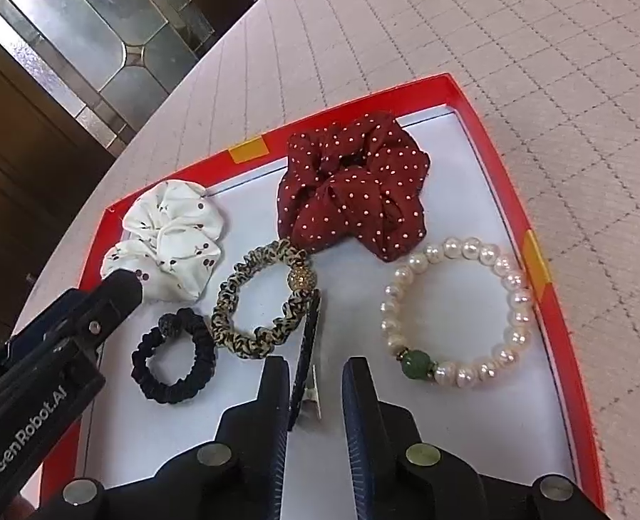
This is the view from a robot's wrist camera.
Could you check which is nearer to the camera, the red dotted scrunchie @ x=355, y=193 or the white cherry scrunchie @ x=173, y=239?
red dotted scrunchie
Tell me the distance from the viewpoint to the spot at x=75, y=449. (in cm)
22
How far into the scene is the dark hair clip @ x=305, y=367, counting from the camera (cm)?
19
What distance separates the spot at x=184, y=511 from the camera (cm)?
6
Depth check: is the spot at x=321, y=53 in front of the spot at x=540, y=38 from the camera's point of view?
No.
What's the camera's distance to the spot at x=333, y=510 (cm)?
16
